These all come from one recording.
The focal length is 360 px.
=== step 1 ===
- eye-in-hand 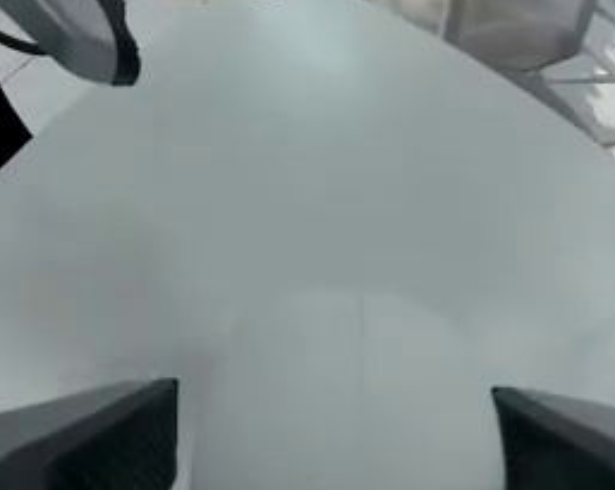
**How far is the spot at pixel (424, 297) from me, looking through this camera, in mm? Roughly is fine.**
~207 mm

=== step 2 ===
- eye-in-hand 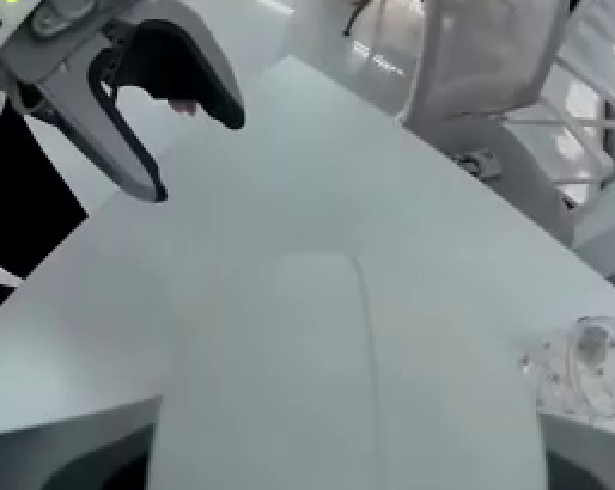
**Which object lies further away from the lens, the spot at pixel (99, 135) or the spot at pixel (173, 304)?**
the spot at pixel (173, 304)

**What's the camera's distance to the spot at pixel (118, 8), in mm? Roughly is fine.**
~180 mm

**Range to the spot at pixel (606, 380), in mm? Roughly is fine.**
~257 mm

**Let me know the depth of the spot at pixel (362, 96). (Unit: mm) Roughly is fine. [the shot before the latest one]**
~258 mm

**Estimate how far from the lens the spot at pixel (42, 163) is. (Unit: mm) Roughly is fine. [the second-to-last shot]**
~215 mm

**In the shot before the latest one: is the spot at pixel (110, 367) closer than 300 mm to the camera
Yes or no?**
yes

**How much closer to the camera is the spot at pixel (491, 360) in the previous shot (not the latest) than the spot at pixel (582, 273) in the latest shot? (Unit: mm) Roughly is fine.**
187 mm

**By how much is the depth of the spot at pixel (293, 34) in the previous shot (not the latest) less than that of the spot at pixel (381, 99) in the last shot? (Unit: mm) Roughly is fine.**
1186 mm

